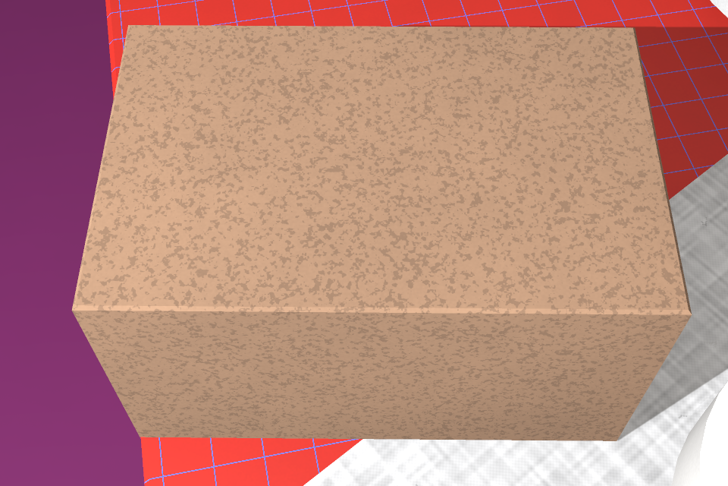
- What's nearer the camera in this picture, the point at (96, 139) or the box at pixel (381, 234)?
- the box at pixel (381, 234)
- Say the depth of the point at (415, 235).
- around 21.6 cm
- Let me know the depth of the point at (47, 102).
- around 115.4 cm
- Is it the point at (320, 118) or the point at (361, 17) that's closer to the camera?
- the point at (320, 118)
- camera to the point at (510, 277) distance pls
- around 21.0 cm
- Straight-line distance, the box at pixel (381, 234) to the point at (710, 103)?
- around 17.4 cm
- How far away does the point at (710, 103) sit from the point where this was shot?
- around 33.5 cm
